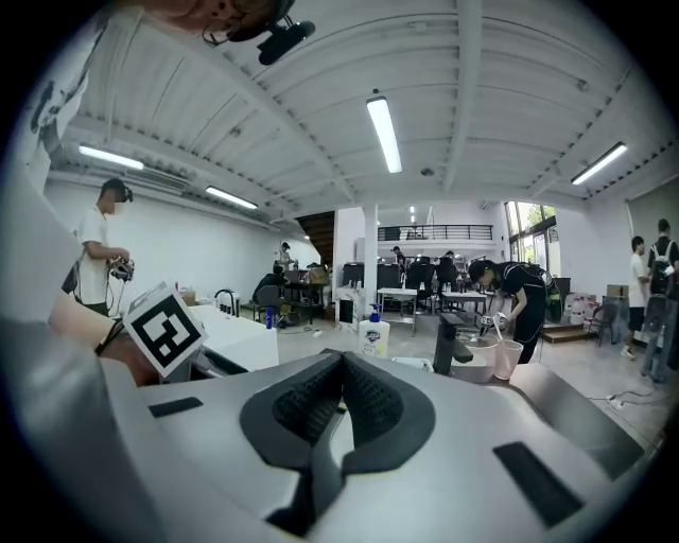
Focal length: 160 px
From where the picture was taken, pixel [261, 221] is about 514 centimeters away.
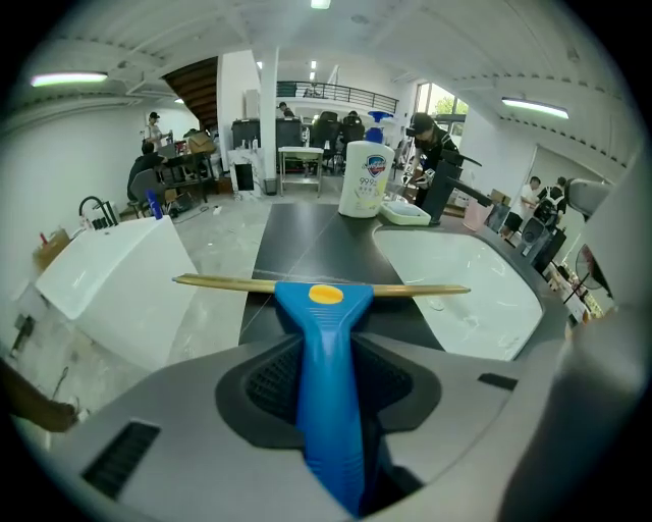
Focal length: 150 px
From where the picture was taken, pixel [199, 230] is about 182 centimeters away.
